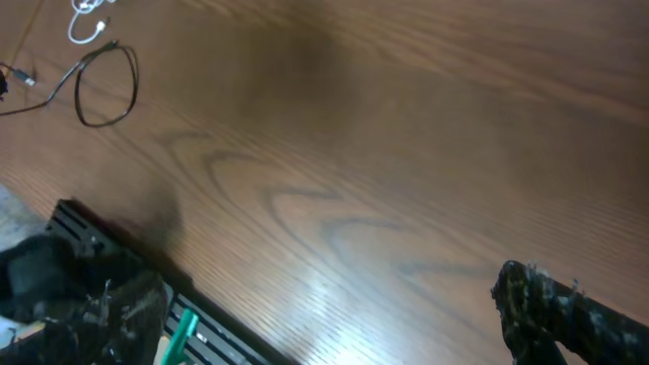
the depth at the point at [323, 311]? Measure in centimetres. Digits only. 38.4
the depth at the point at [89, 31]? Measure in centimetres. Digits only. 62.5
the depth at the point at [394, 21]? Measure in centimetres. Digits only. 41.2
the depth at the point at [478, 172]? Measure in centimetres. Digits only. 35.1
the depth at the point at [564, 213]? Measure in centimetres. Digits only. 31.8
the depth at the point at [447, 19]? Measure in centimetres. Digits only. 38.9
